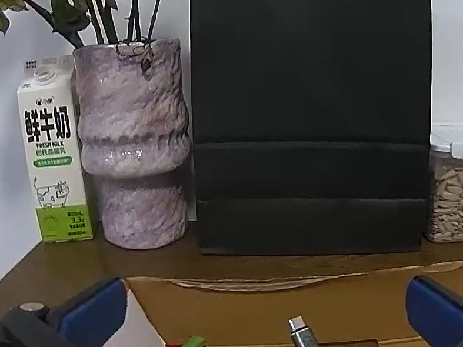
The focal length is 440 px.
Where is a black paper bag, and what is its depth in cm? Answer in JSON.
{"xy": [310, 101], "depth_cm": 45.5}
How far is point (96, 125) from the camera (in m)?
0.458
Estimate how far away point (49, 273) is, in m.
0.452
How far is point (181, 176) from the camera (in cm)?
52.3
